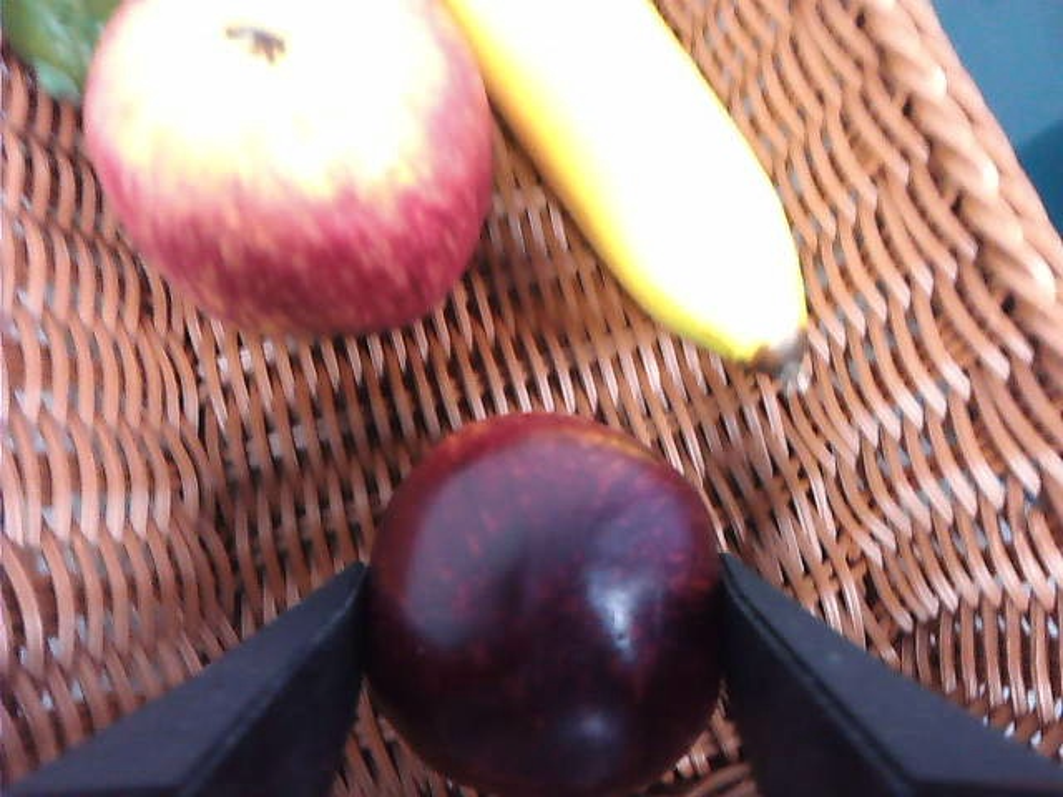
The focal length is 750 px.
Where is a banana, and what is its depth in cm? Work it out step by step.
Position in the image: (595, 87)
Endpoints: (573, 217), (726, 111)
Apparent size = √((726 - 573)² + (217 - 111)²) = 186 px
True size ≈ 3.7 cm
Depth = focal length · true size / apparent size = 750 · 3.7 / 186 = 14.9 cm
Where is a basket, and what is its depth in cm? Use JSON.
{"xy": [196, 469], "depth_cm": 16.4}
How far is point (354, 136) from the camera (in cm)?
12.0
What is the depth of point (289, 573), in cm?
16.5
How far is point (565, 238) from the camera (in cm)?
18.5
